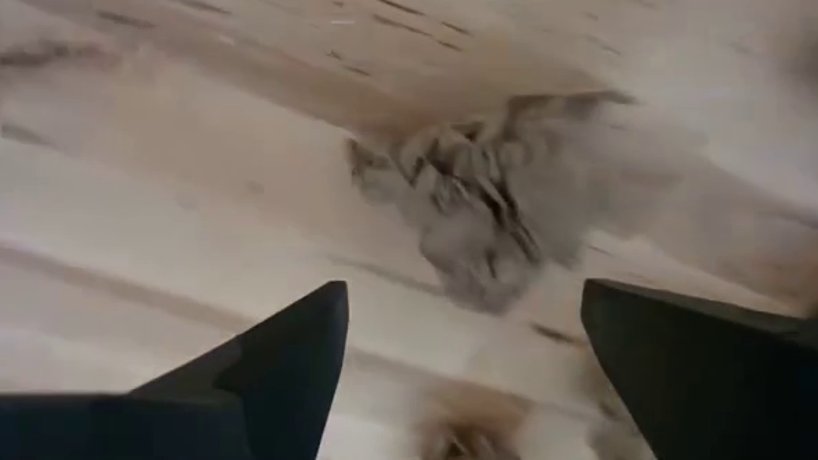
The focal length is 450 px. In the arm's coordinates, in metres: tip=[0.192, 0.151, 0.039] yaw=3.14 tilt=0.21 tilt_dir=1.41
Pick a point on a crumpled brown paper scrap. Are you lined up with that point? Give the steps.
Crumpled brown paper scrap: at (483, 204)
Spot straight below the gripper: (459, 200)
Error right in the image ≈ 0.008 m
Error up in the image ≈ -0.001 m
Image right, in the arm's axes = (cos(yaw), sin(yaw)) = (cos(3.14), sin(3.14)) = (-1.000, 0.002)
Image up, in the arm's axes = (-sin(yaw), cos(yaw)) = (-0.002, -1.000)
Move = error right × image right + error up × image up = 0.008 × (-1.000, 0.002) + (-0.001) × (-0.002, -1.000) = (-0.008, 0.001) m
Goal = tip + move = (0.192, 0.151) + (-0.008, 0.001) = (0.184, 0.152) m
Distance to move = √((-0.008)² + 0.001²) = 0.008 m
Lined up (within 0.02 m)? 0.008 < 0.02, so yes
